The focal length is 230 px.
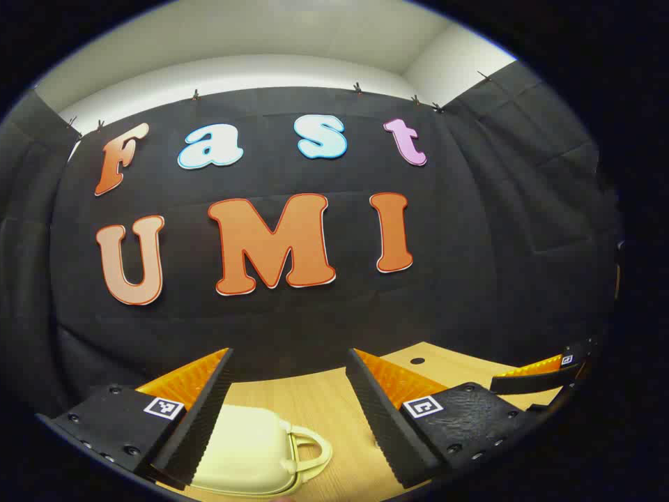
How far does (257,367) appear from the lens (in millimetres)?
608

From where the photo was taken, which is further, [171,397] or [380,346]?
[380,346]

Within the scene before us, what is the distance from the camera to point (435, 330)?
795 millimetres

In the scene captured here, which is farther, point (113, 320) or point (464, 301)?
point (464, 301)

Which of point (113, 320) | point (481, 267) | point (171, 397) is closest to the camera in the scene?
point (171, 397)

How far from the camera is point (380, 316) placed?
0.727m

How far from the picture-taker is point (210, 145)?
56.6cm

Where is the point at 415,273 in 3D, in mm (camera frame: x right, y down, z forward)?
(295, 89, 764)

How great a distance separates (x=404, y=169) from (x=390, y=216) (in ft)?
0.752

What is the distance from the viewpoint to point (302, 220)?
64.9 centimetres

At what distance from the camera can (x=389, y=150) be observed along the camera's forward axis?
754 millimetres

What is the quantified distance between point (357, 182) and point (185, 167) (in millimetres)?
571

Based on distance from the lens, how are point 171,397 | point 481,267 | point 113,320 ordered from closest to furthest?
point 171,397, point 113,320, point 481,267

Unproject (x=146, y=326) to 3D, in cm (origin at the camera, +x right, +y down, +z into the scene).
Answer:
(-60.2, 28.9, 49.8)

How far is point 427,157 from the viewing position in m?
0.789

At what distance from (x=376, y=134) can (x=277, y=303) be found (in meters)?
0.778

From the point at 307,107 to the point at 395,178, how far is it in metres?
0.441

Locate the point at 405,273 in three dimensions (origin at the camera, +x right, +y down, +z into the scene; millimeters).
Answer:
(250, 87, 752)

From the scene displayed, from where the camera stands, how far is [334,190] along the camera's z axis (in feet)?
2.265

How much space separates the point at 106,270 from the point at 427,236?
115.7 centimetres

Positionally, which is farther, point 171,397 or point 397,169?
point 397,169

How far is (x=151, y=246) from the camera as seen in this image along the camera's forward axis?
20.12 inches

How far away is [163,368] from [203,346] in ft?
0.696
